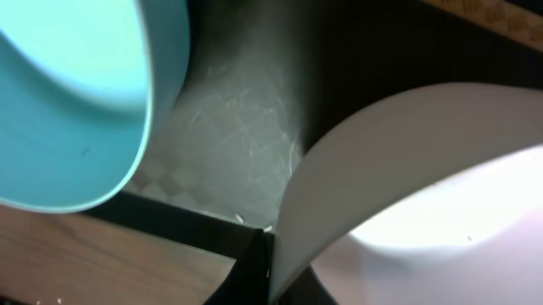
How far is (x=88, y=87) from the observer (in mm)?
124

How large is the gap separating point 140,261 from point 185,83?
140 millimetres

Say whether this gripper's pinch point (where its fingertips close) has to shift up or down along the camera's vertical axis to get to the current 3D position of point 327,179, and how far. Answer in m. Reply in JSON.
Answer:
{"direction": "up", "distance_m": 0.027}

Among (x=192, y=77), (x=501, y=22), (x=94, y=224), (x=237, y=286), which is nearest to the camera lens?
(x=237, y=286)

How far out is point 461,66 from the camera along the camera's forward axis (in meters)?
0.093

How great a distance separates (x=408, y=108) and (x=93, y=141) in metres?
0.124

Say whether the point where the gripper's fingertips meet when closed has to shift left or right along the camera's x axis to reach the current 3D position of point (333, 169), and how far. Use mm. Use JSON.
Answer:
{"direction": "right", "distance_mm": 18}

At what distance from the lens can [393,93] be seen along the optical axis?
0.102 m

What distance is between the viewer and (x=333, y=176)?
0.074 meters

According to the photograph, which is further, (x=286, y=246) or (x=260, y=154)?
(x=260, y=154)

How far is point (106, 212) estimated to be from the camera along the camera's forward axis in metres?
0.162

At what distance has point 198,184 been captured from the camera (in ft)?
0.463

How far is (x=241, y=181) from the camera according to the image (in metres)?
0.135

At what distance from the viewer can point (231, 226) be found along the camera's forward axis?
152 millimetres

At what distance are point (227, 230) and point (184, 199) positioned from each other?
2.9 cm

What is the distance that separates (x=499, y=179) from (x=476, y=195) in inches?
0.42

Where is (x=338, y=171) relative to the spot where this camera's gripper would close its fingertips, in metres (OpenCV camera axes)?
(0.019, -0.029, -0.021)

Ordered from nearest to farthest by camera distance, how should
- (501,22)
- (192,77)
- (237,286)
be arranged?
(237,286) → (501,22) → (192,77)

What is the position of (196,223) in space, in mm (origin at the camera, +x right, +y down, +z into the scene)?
(-41, 40, 153)

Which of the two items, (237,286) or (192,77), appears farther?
(192,77)

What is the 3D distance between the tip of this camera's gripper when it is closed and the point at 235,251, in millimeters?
64

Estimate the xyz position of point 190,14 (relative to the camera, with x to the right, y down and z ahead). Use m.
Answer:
(-0.029, -0.051, 0.101)

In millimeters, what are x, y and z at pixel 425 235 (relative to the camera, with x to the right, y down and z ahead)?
(75, 41, 131)

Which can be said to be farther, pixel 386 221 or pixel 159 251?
pixel 159 251

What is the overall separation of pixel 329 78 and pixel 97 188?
92 millimetres

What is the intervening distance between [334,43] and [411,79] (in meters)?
0.031

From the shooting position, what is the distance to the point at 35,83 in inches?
4.88
